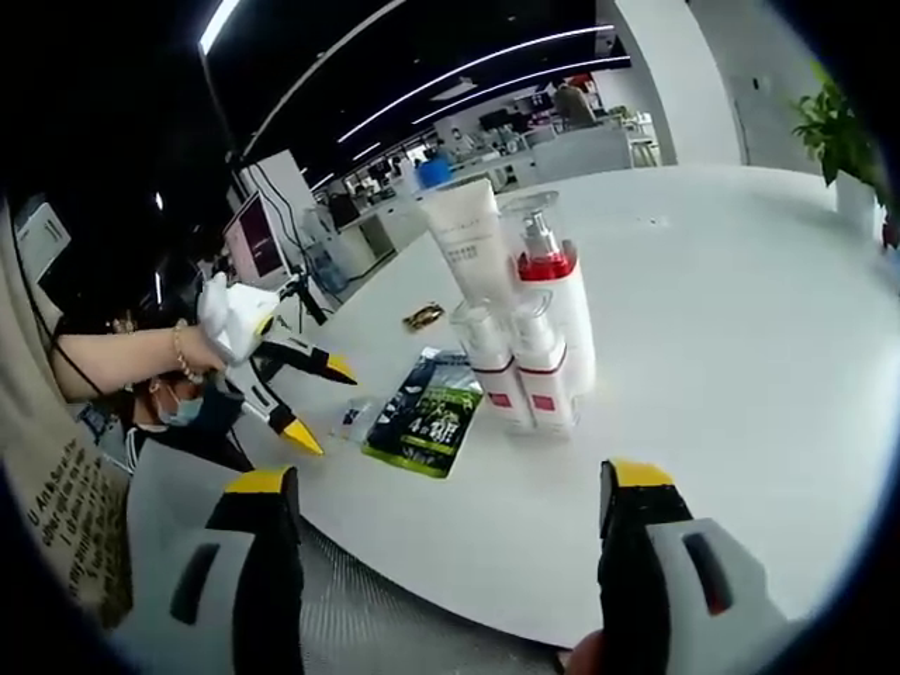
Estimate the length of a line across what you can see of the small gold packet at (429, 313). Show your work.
Real size ≈ 6.5 cm
Opposite edges: (407, 327), (442, 306)
Apparent size = sqrt((442 - 407)^2 + (327 - 306)^2) = 41 px
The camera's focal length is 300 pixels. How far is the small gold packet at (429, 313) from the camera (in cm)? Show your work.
Distance = focal length * real size / apparent size = 300 * 6.5 / 41 = 47.6 cm
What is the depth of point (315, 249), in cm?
336.9
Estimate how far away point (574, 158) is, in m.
0.95
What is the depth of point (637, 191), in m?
0.56
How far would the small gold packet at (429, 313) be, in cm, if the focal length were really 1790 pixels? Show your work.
Distance = focal length * real size / apparent size = 1790 * 6.5 / 41 = 283.8 cm
